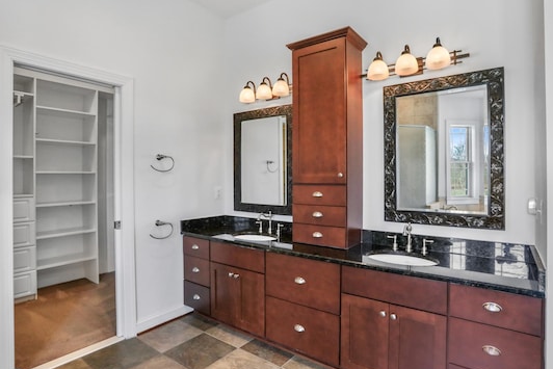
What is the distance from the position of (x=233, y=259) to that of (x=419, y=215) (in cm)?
143

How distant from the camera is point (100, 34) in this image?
2.34 m

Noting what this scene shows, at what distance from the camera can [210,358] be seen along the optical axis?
2310mm

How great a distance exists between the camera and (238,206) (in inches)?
126

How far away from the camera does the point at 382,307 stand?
179 cm

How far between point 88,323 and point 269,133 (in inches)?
90.0

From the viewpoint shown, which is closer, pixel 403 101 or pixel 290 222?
pixel 403 101

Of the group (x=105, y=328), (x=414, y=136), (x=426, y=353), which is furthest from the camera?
(x=105, y=328)

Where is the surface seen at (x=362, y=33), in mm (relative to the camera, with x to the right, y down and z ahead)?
(670, -1178, 2378)

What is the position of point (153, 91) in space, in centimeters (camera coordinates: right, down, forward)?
(-107, -81, 270)

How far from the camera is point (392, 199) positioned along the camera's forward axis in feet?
7.39

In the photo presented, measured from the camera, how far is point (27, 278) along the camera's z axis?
305 cm

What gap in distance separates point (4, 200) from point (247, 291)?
168 centimetres

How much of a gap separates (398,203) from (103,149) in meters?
2.98

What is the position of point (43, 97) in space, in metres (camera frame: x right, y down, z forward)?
(-2.20, -0.83, 2.97)

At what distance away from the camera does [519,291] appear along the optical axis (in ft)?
4.56

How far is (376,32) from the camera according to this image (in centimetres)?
231

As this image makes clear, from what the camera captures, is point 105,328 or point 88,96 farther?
point 88,96

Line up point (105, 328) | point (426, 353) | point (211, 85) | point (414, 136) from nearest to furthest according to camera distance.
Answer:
point (426, 353) → point (414, 136) → point (105, 328) → point (211, 85)

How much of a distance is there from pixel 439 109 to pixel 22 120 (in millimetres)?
3611

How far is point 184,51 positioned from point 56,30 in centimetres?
105

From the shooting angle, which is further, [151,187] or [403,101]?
[151,187]

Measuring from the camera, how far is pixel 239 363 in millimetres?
2239
